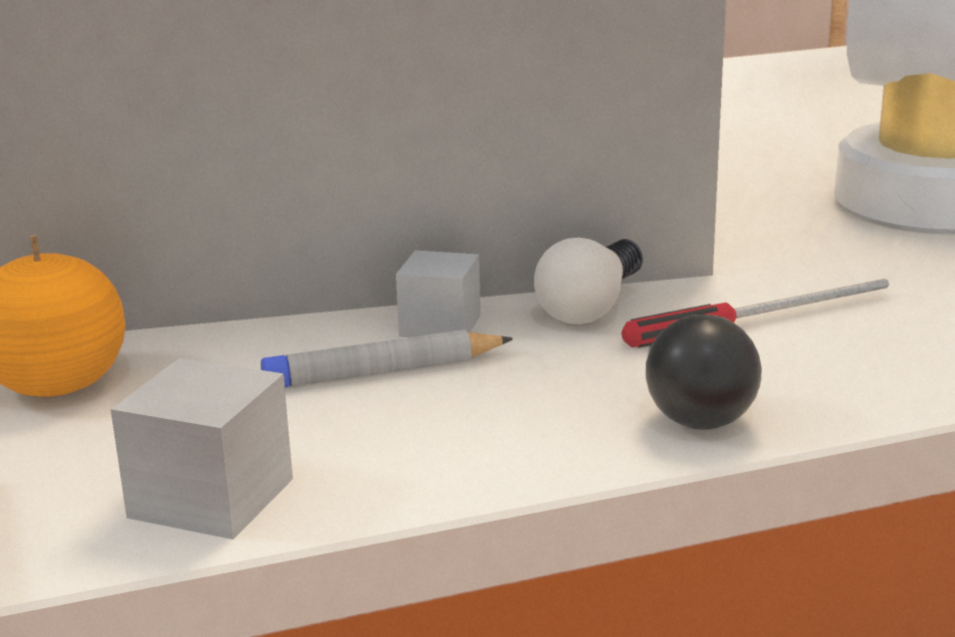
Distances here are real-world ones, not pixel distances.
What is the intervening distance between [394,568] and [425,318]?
158 millimetres

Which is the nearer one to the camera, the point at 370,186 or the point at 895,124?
the point at 370,186

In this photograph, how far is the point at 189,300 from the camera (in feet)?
1.986

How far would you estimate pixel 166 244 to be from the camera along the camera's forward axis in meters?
0.593

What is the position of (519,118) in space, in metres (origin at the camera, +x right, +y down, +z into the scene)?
(0.019, -0.089, 0.601)

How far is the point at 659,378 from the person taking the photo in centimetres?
49.2

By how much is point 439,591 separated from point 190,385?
10.9 centimetres

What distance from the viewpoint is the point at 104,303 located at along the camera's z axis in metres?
0.532

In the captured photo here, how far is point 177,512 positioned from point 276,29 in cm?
21.9

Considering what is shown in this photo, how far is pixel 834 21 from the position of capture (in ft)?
8.410

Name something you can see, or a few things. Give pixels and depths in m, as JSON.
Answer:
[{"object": "block", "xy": [203, 447], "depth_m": 0.435}, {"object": "screwdriver", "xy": [654, 324], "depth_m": 0.571}]

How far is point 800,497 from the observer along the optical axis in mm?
494

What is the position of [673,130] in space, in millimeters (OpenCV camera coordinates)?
(89, -85, 616)

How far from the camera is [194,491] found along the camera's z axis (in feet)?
1.455

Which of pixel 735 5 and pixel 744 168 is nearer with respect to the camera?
pixel 744 168

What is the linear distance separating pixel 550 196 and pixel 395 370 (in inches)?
4.70

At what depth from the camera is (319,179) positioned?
595 millimetres

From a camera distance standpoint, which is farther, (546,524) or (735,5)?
(735,5)
